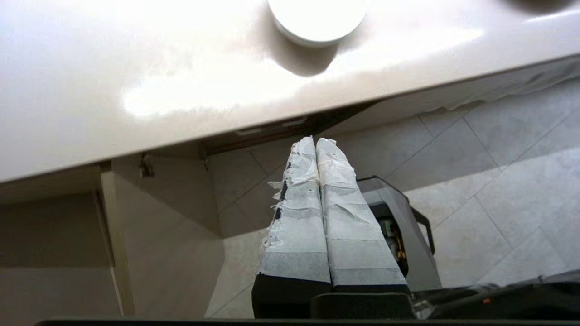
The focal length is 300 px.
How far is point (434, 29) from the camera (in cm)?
41.2
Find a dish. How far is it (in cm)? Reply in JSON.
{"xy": [316, 18], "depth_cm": 32.4}
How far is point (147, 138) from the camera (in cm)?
35.9
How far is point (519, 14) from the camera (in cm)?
42.9
